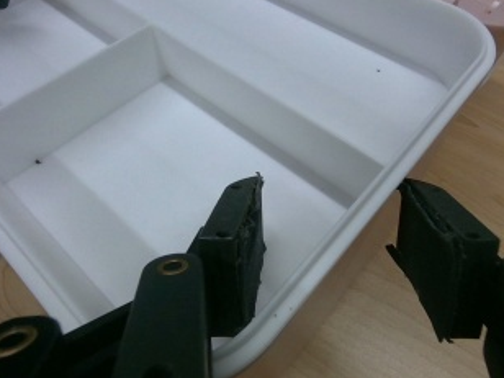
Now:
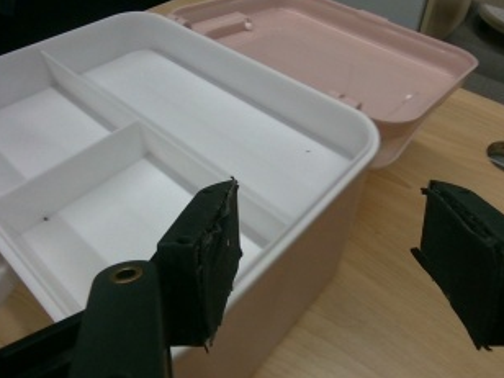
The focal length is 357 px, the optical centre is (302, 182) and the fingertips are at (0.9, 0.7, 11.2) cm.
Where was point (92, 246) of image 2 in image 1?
[103, 198]
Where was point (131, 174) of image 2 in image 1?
[147, 103]
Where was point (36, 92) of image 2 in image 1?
[17, 3]
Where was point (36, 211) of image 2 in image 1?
[24, 151]
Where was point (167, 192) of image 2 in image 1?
[199, 127]
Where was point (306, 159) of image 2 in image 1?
[380, 81]
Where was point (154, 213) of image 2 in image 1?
[183, 155]
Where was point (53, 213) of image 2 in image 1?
[47, 154]
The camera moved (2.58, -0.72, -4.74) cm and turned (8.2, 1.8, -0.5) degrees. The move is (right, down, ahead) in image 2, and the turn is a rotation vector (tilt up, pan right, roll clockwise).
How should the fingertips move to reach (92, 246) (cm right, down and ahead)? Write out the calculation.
In image 1: (103, 198)
Lens distortion: small
With the camera's turn undone = (103, 198) rotated by (-8.2, -1.8, 0.5) degrees = (84, 249)
Shift in x = 84 - 92 = -8 px, too small to triangulate
Estimated depth ≈ 16.0 cm
Right of the camera = (x - centre x) · depth / focal length = (92 - 302) · 16.0 / 357 = -9.4 cm
Down from the camera = (y - centre y) · depth / focal length = (246 - 182) · 16.0 / 357 = 2.9 cm
From the fingertips = (right, down, depth) - fingertips = (-9.4, 2.9, 16.0) - (0.9, 0.7, 11.2) = (-10.3, 2.2, 4.8) cm
Between the fingers? no
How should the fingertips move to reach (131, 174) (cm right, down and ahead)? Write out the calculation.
In image 1: (147, 103)
Lens distortion: small
With the camera's turn undone = (147, 103) rotated by (-8.2, -1.8, 0.5) degrees = (137, 153)
Shift in y = 153 - 174 = -21 px
Pixels from centre = 153 - 182 = -29 px
Depth = (focal length · move down - pixels from centre · move ahead) / shift = (357 · (-0.72) - (-29) · (-4.74)) / (-21) = (-257.04 - 137.46) / (-21) = -394.5 / (-21) = 18.8 cm
Right of the camera = (x - centre x) · depth / focal length = (131 - 302) · 18.8 / 357 = -9.0 cm
Down from the camera = (y - centre y) · depth / focal length = (174 - 182) · 18.8 / 357 = -0.4 cm
From the fingertips = (right, down, depth) - fingertips = (-9.0, -0.4, 18.8) - (0.9, 0.7, 11.2) = (-9.9, -1.1, 7.6) cm
Between the fingers? no
